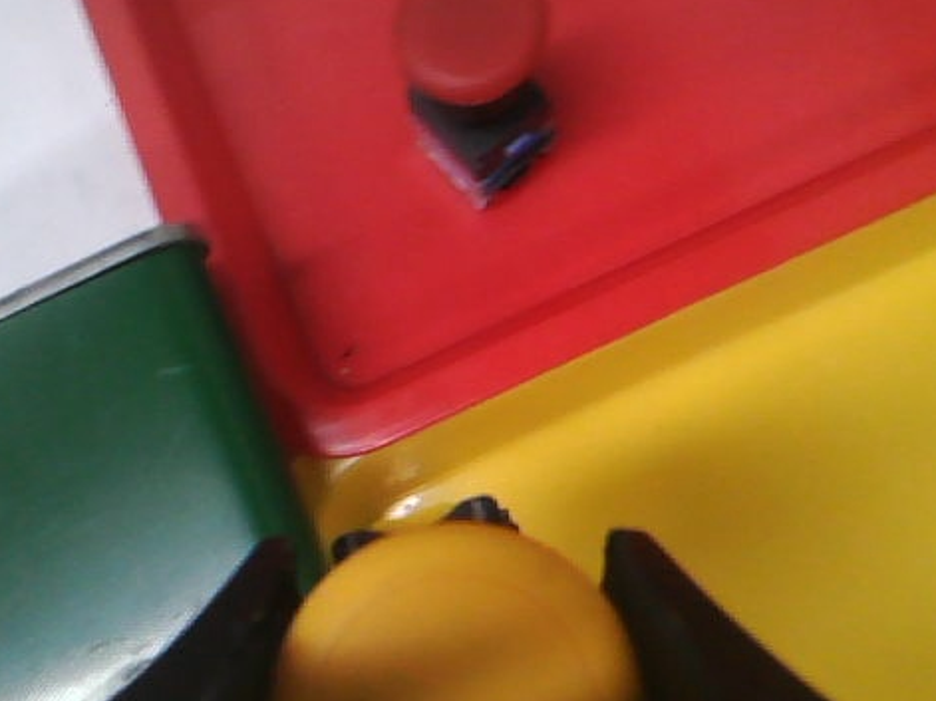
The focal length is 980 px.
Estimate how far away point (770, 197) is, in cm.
30.5
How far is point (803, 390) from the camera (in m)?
0.29
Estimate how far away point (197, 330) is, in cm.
23.8
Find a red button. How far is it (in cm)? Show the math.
Position in the image: (475, 10)
Opposite edges: (396, 28), (545, 28)
Apparent size = 545 − 396 = 149 px
True size ≈ 3.7 cm
Depth = focal length × true size ÷ apparent size = 980 × 3.7 ÷ 149 = 24.3 cm
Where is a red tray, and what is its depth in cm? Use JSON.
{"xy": [776, 68], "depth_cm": 31.4}
